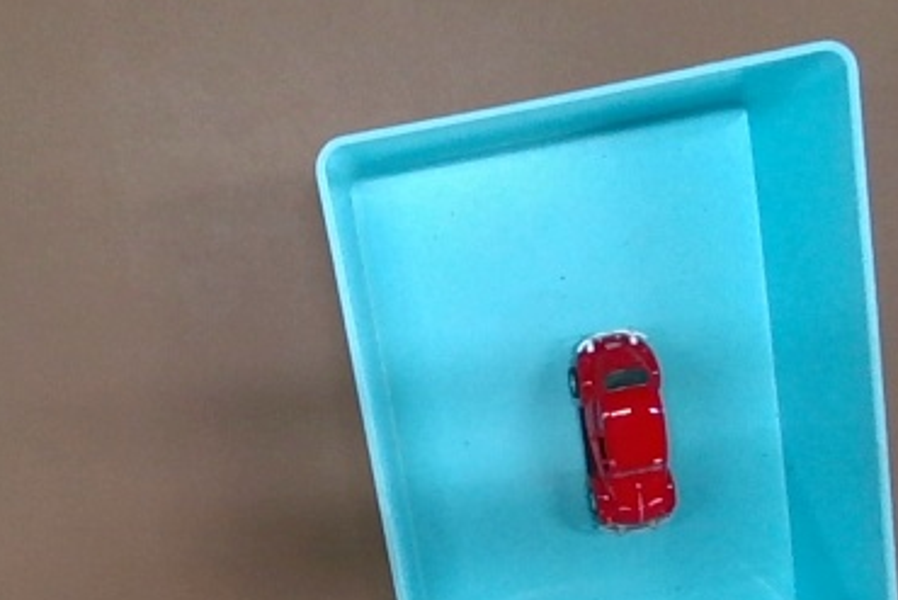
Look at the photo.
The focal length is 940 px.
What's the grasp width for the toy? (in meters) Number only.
0.044
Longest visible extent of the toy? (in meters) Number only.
0.107
